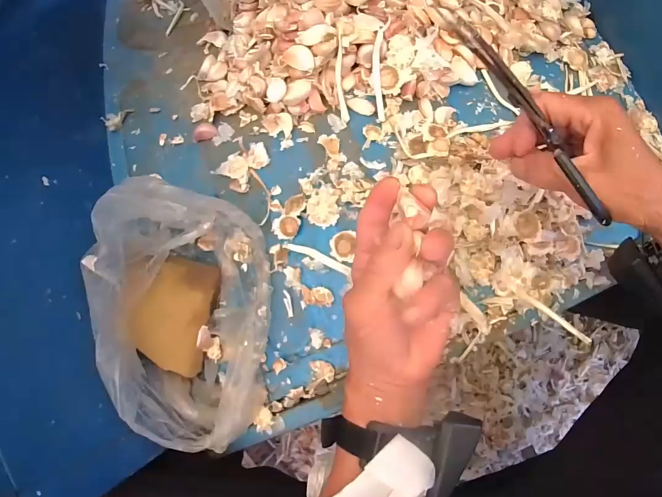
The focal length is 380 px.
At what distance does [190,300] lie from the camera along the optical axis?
1.046 ft

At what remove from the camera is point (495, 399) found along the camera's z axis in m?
0.478

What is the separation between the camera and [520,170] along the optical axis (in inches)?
8.84

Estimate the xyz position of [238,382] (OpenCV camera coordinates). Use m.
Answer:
(-0.081, 0.109, 0.301)

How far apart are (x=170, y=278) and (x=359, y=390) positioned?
0.195 m

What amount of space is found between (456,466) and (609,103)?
27.1cm

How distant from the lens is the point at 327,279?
341 mm

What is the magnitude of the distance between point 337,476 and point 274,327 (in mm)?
147

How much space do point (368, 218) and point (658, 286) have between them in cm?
21.8

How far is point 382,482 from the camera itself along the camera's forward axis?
210 millimetres

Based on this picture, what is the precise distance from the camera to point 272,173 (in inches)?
14.39

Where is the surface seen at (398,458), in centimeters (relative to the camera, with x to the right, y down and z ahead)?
(3.9, 13.4, 21.4)

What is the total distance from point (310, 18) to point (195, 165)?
18.4 centimetres

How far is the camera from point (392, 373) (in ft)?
0.768

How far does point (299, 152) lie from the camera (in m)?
0.362

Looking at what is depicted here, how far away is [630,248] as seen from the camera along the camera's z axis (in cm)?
21.8

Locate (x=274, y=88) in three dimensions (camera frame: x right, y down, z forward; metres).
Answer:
(-0.059, -0.155, 0.345)
